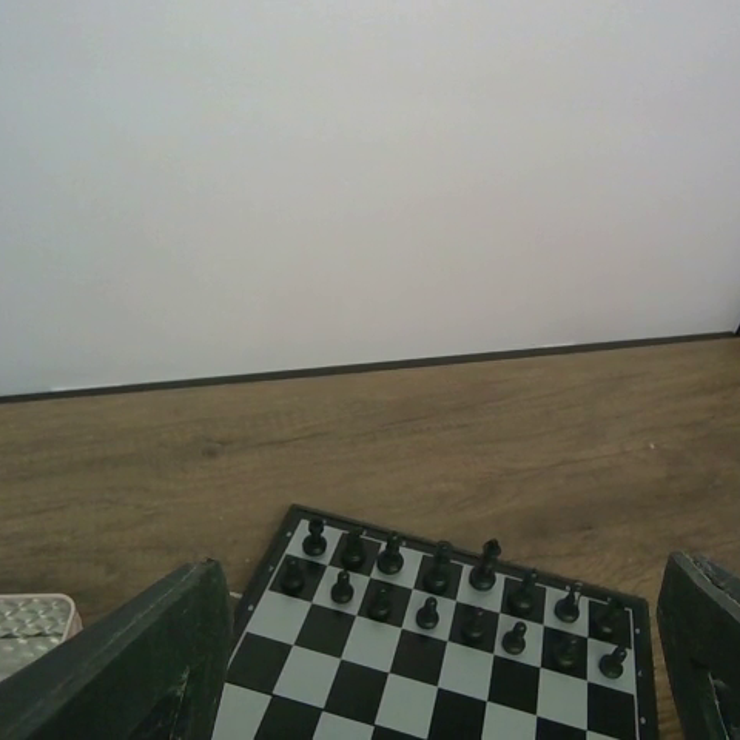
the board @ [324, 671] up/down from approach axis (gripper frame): Down: 0.250 metres.
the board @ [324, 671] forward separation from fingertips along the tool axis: 0.187 metres.
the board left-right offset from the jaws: Left: 0.073 metres.
